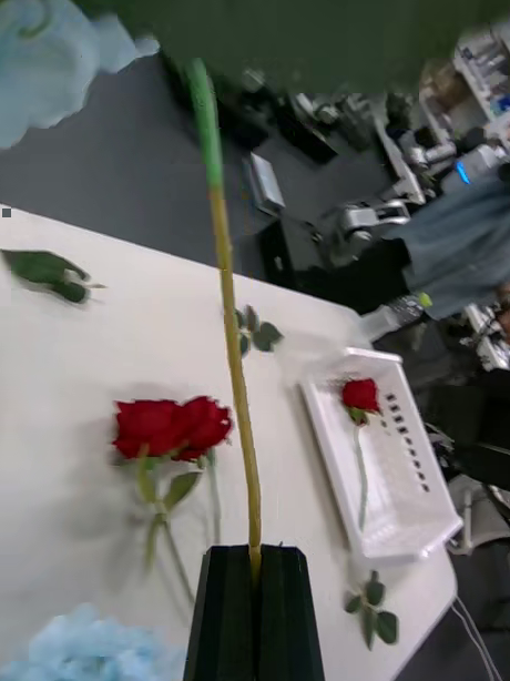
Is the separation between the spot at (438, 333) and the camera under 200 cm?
No.
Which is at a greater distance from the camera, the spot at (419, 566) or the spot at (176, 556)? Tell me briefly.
Probably the spot at (419, 566).
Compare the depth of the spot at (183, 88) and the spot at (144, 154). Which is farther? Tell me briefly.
The spot at (183, 88) is farther.
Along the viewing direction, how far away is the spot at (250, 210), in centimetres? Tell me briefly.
Roughly 260 cm.
